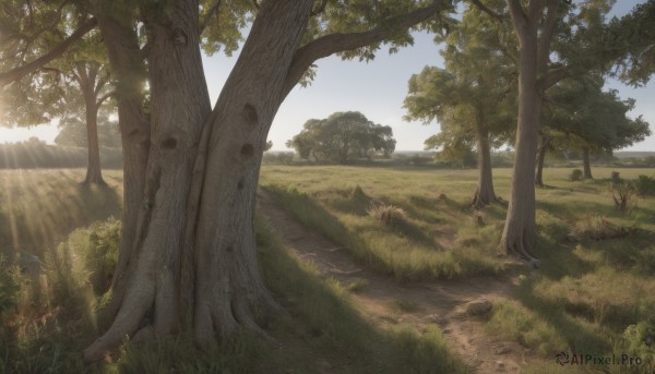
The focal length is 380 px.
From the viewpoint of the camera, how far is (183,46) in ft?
17.2

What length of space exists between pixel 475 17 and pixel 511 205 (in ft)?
22.1

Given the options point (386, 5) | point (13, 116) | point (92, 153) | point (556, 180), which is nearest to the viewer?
point (386, 5)

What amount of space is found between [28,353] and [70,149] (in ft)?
149

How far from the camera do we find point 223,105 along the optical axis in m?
5.20

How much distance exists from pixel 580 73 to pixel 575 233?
5323 millimetres

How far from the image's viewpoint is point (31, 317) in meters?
5.00

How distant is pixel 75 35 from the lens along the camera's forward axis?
6.19m

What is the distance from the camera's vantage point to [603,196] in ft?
65.7

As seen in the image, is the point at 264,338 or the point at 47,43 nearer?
the point at 264,338

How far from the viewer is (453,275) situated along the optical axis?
909 cm

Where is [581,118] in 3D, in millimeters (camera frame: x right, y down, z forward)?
(13539, -3669, 20391)

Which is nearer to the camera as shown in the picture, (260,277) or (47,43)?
(260,277)

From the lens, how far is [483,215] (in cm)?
1644

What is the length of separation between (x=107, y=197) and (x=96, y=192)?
1.22 meters

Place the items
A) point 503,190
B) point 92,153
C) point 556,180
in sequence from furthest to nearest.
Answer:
point 556,180
point 503,190
point 92,153

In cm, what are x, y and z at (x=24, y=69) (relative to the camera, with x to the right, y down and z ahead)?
(-461, -180, 582)

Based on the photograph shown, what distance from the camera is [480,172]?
1928 centimetres

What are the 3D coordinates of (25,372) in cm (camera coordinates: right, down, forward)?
(-308, 190, 391)

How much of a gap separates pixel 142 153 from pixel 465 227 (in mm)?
11741

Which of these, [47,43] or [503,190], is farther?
[503,190]

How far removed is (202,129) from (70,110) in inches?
817

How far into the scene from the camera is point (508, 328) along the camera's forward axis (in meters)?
6.00
